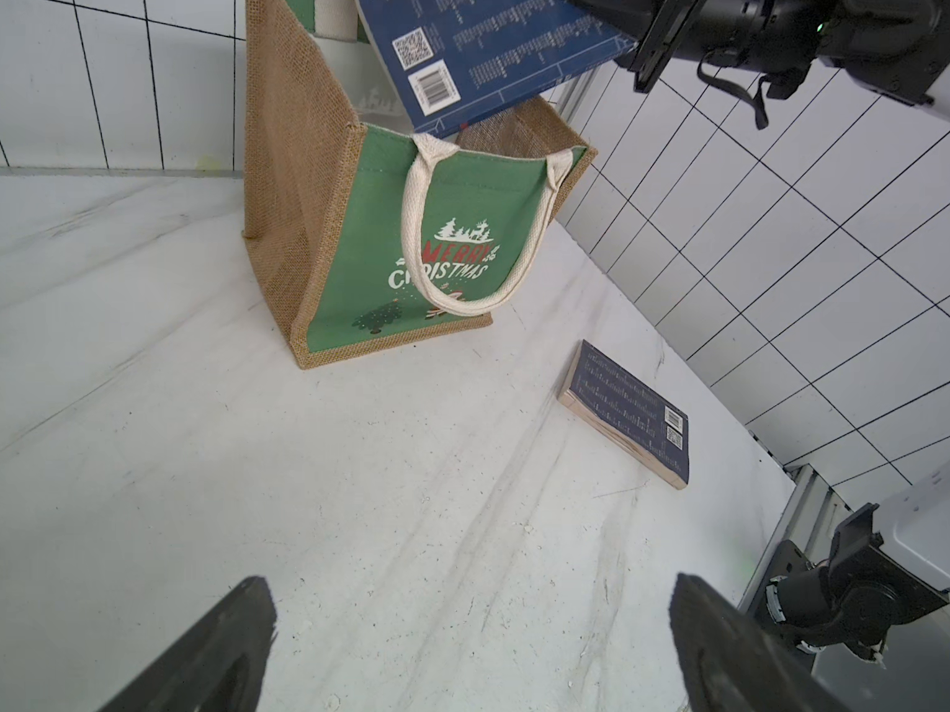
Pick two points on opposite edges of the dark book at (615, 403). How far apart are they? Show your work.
Actual size ≈ 18.6 cm
Edge pixels: (569, 368), (688, 457)
Size in pixels = √((688 - 569)² + (457 - 368)²) = 149 px
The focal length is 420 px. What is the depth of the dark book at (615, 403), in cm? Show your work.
Depth = focal length · actual size / size in pixels = 420 · 18.6 / 149 = 52.4 cm
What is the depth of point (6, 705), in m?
0.211
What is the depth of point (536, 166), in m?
0.330
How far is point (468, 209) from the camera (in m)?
0.333
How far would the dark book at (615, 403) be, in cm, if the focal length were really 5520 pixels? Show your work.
Depth = focal length · actual size / size in pixels = 5520 · 18.6 / 149 = 689.1 cm
